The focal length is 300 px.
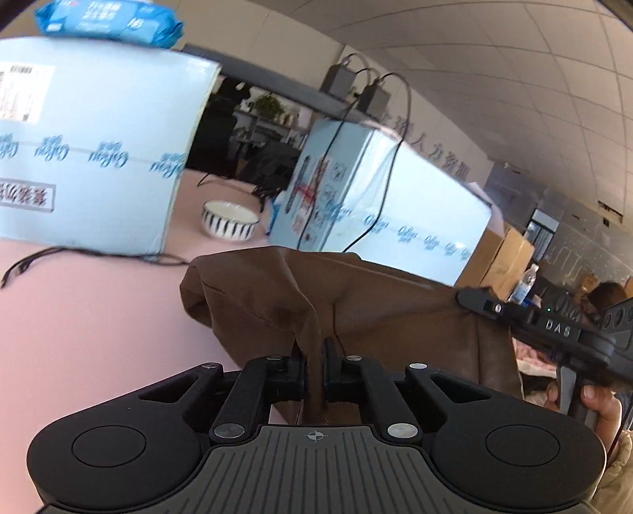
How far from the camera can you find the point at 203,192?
0.752 meters

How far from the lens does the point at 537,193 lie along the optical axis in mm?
4457

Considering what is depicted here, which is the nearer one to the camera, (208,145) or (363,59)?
(208,145)

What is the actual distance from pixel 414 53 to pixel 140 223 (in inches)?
153.07

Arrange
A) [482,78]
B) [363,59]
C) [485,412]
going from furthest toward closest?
[363,59] → [482,78] → [485,412]

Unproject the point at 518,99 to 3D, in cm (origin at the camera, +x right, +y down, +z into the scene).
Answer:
(240.4, -208.5, 247.5)

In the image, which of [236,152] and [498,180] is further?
[498,180]

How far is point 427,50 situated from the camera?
2.539 meters

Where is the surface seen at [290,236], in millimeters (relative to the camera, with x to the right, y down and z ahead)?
(-49, -69, 542)

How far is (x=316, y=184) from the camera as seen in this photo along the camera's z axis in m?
0.488

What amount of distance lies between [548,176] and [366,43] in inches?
160.84

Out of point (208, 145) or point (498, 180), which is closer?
point (208, 145)

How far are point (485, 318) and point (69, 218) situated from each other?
481mm

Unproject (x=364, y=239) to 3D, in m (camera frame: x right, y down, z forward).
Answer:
(0.080, -0.059, 0.497)

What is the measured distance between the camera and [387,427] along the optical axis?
60mm

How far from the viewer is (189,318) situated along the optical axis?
312 millimetres

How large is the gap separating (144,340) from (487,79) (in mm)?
3875

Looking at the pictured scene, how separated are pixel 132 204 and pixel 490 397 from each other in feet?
1.318

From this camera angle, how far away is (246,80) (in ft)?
1.198

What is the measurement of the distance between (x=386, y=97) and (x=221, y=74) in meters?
0.302

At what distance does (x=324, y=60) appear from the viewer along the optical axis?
3376mm

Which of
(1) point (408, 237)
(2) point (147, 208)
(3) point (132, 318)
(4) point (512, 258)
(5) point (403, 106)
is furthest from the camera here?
(5) point (403, 106)

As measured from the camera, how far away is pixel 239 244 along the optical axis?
0.539 meters
